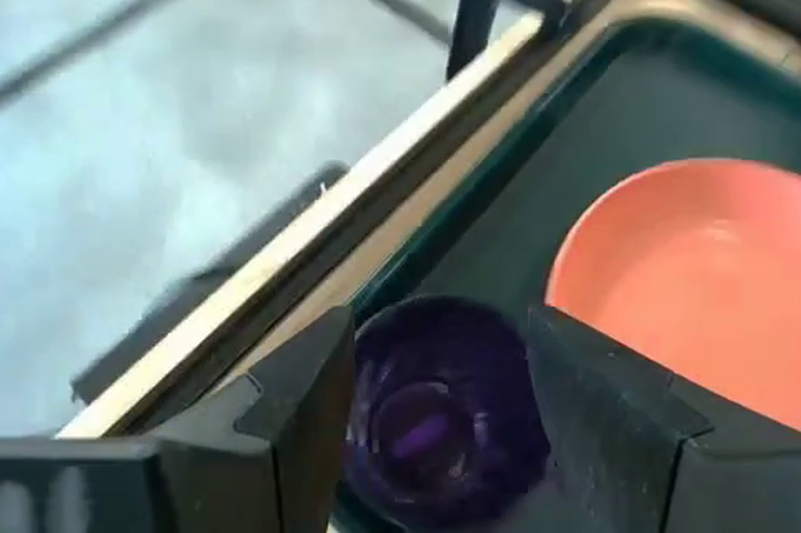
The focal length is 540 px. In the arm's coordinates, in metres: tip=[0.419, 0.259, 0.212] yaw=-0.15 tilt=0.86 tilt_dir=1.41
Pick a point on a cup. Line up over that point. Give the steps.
Cup: pixel (437, 422)
Where the gripper would land: (414, 457)
Gap right in the picture ≈ 0.012 m
Gap up in the picture ≈ 0.018 m
Picture right, in the arm's axes = (cos(yaw), sin(yaw)) = (cos(-0.15), sin(-0.15)) = (0.989, -0.149)
Picture up, in the arm's axes = (-sin(yaw), cos(yaw)) = (0.149, 0.989)
Move = gap right * picture right + gap up * picture up = 0.012 * (0.989, -0.149) + 0.018 * (0.149, 0.989) = (0.015, 0.016) m
Target = tip + move = (0.419, 0.259) + (0.015, 0.016) = (0.434, 0.275) m
Length of the move = sqrt(0.015^2 + 0.016^2) = 0.022 m
Lined up to begin with (within 0.02 m)? 0.022 >= 0.02, so no
